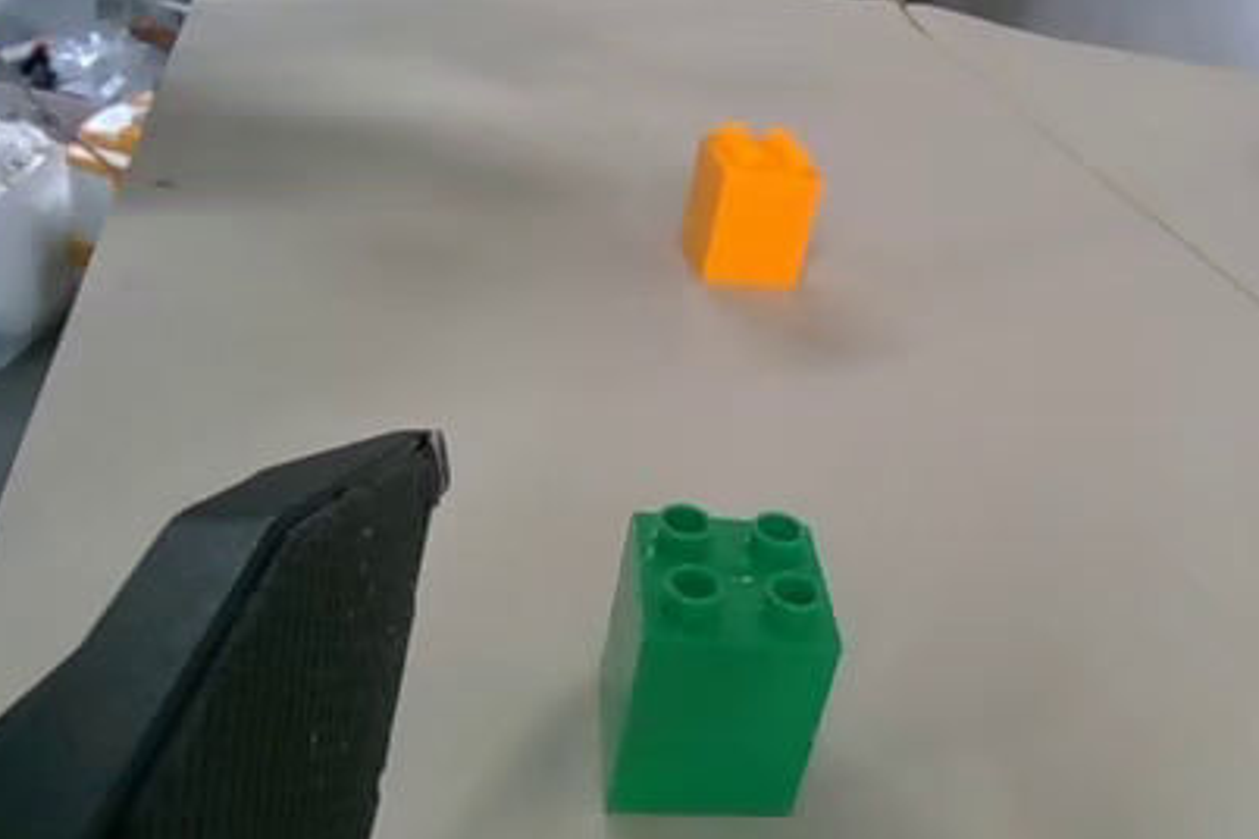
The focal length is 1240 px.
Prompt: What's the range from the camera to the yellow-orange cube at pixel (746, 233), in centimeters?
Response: 37 cm

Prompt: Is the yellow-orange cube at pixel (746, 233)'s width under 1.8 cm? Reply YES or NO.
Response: NO

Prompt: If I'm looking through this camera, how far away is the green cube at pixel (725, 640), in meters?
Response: 0.19 m

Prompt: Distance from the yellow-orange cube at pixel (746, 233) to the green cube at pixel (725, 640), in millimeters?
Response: 204 mm

